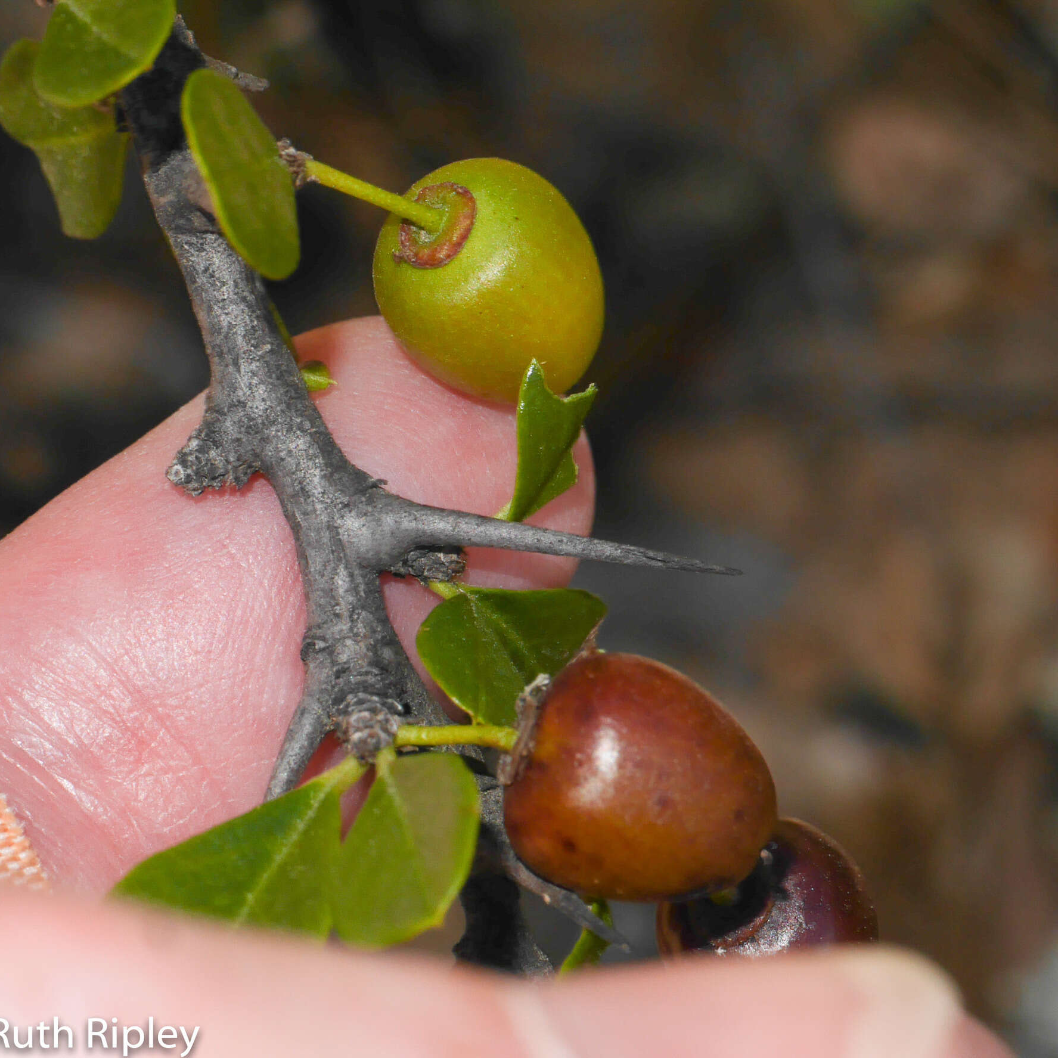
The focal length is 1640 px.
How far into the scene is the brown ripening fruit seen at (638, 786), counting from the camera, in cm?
6.2 cm
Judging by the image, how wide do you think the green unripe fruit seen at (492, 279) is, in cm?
1.0 cm
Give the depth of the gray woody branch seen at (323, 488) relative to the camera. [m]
0.076 m
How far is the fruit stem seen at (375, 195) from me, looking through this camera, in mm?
72 mm
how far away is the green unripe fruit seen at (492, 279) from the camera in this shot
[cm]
7.6 cm
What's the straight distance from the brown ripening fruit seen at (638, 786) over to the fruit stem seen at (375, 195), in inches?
1.1 in
